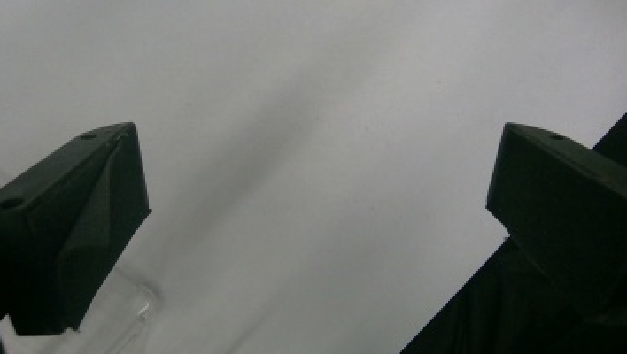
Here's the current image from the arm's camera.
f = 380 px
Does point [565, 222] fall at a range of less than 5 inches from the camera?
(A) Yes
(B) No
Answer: (A) Yes
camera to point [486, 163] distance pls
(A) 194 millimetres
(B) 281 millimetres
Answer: (A) 194 millimetres
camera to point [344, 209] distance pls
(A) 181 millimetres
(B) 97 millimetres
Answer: (A) 181 millimetres
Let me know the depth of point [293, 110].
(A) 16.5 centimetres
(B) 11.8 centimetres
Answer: (A) 16.5 centimetres
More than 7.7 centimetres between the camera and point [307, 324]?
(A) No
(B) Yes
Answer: (B) Yes
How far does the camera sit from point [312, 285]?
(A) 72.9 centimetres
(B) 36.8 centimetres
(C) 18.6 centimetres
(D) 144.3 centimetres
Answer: (C) 18.6 centimetres
